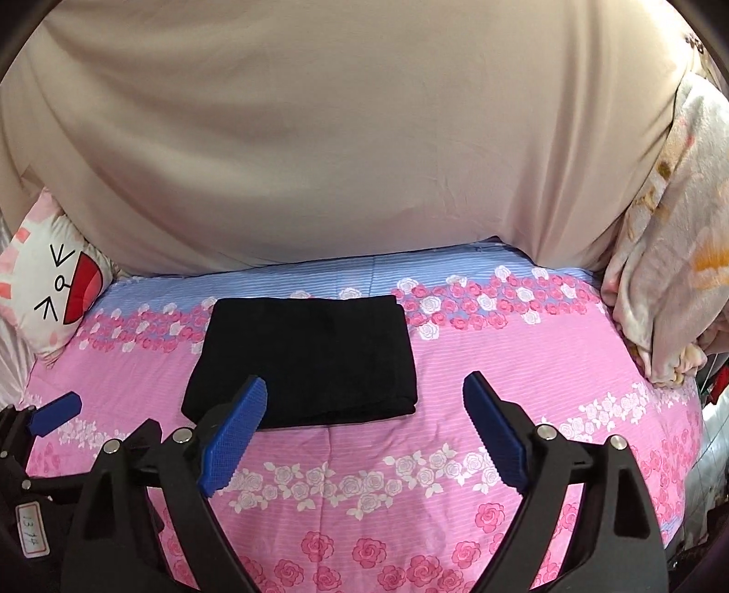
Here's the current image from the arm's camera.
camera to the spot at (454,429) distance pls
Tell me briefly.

Close to 31.0 cm.

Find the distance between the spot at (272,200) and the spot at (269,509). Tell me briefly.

Roughly 41.8 cm.

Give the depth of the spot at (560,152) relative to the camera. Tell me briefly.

Maybe 34.3 cm.

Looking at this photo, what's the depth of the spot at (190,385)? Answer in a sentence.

The spot at (190,385) sits about 33.3 cm away.

